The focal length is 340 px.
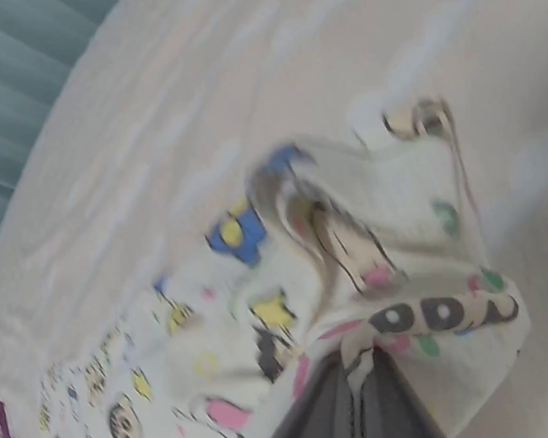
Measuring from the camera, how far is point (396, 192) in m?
0.111

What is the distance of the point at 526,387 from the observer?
8.2 centimetres

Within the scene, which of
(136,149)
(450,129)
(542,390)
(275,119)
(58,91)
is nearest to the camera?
(542,390)

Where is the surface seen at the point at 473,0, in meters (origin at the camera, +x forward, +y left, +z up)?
(0.117, -0.088, 0.100)

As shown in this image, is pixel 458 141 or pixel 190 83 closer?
pixel 458 141

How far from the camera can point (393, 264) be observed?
4.26 inches

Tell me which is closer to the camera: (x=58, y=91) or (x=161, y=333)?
(x=161, y=333)

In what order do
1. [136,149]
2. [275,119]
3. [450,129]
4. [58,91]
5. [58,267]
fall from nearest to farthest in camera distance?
[450,129] → [275,119] → [136,149] → [58,267] → [58,91]

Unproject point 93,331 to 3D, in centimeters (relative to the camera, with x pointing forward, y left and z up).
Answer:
(28.8, 16.2, -10.1)

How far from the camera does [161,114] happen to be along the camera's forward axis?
297 millimetres

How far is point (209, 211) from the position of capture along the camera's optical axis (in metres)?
0.204

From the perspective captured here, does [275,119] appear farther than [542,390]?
Yes

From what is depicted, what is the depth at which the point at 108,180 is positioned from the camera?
349 millimetres

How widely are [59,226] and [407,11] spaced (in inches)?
19.64

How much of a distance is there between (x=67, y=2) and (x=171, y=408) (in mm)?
1378

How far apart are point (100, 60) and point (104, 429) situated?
25.78 inches

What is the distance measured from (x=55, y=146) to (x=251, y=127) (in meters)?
0.685

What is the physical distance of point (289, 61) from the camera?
0.186m

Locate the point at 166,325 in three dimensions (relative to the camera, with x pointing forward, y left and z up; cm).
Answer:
(20.2, 6.6, -6.4)

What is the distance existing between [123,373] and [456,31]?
0.946ft

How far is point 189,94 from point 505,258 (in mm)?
256

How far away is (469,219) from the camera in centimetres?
10.2

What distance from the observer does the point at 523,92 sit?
0.321ft
